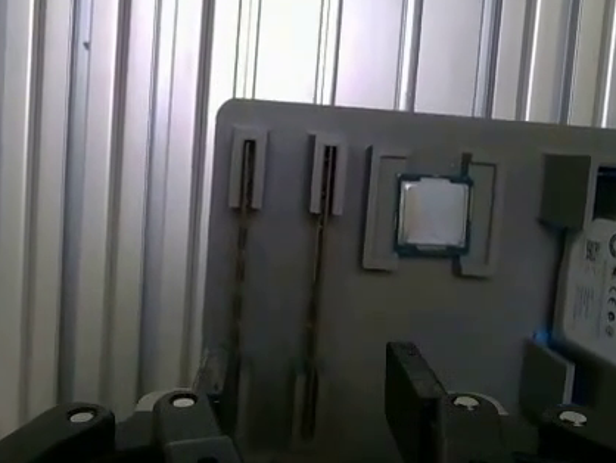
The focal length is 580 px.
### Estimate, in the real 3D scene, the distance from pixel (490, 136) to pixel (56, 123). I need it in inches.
8.1 inches

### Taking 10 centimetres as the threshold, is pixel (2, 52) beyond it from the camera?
Yes

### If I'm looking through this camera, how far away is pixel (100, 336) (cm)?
28.3 centimetres

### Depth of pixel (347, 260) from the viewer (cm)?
28.2 centimetres

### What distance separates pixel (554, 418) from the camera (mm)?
112 millimetres

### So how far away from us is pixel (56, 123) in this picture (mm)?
267 millimetres

